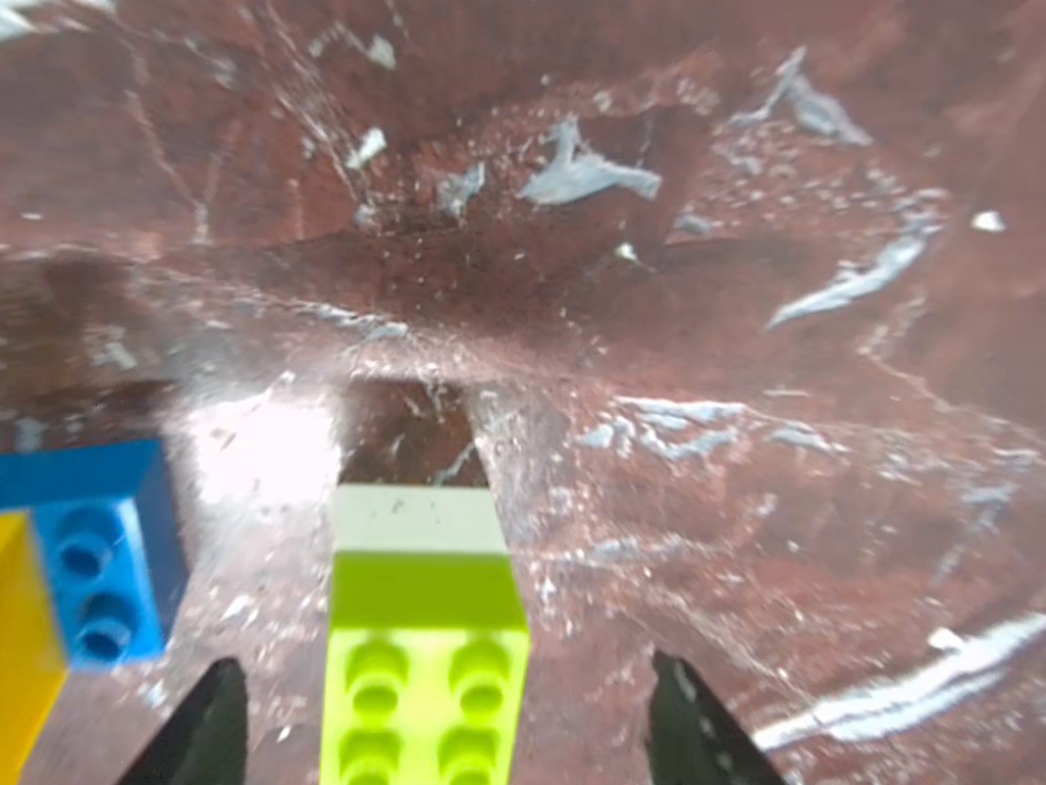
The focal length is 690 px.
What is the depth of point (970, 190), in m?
0.136
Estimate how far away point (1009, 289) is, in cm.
14.4
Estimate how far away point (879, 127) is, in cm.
13.0
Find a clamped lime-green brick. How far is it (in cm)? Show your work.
Position in the image: (425, 627)
Endpoints: (328, 676), (522, 688)
Size in the image = √((522 − 328)² + (688 − 676)²) = 194 px
Real size ≈ 3.1 cm
Depth = focal length × real size ÷ size in the image = 690 × 3.1 ÷ 194 = 11.0 cm
